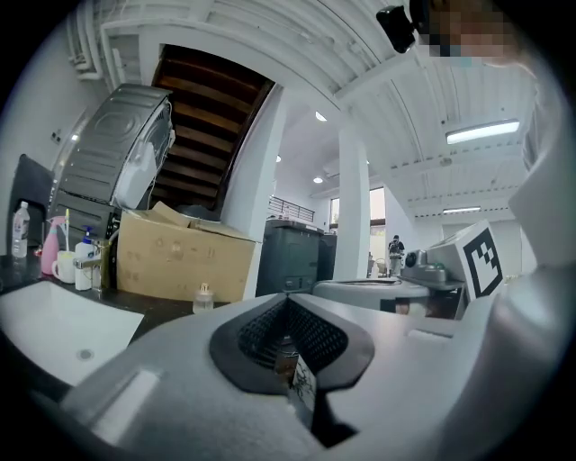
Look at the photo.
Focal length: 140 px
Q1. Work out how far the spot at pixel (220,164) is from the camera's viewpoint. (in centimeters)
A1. Its depth is about 169.6 centimeters.

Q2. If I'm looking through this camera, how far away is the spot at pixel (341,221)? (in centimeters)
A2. The camera is 128.3 centimeters from the spot at pixel (341,221).

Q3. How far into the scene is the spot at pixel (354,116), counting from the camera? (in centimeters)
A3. Around 133.0 centimeters.

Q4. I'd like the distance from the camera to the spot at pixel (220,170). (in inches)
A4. Maybe 69.7 inches.

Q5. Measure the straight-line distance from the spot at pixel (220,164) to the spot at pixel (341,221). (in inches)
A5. Close to 69.1 inches.

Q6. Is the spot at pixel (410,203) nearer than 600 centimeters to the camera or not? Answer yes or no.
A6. yes

